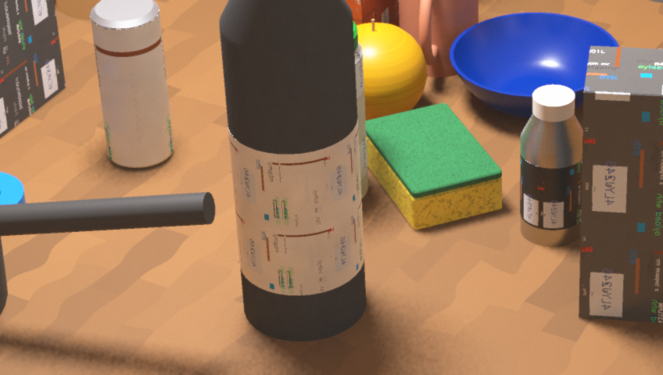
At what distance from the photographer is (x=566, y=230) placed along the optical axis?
5.042 ft

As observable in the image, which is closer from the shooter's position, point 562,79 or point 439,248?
point 439,248

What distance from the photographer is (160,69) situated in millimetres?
1623

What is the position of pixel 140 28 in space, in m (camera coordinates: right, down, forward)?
(-0.145, -0.121, 1.590)

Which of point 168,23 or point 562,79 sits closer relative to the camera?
point 562,79

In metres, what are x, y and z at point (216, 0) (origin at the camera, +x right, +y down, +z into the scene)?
(-0.104, -0.170, 1.893)

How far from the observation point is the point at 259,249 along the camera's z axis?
1.430 metres

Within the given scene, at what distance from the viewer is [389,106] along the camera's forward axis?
166.4 cm

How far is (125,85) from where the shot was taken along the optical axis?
1613mm

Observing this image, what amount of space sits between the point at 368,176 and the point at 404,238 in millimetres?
92

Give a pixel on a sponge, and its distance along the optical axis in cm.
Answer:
(432,166), 157.7 cm

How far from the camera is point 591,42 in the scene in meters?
1.735

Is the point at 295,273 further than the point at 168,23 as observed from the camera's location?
No

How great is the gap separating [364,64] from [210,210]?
0.295 metres

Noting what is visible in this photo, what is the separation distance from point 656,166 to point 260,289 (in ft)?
0.934

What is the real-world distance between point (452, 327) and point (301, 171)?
0.565 ft

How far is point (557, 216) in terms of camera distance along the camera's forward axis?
1.528 metres

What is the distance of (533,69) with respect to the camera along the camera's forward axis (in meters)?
1.752

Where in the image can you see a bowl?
(525, 58)
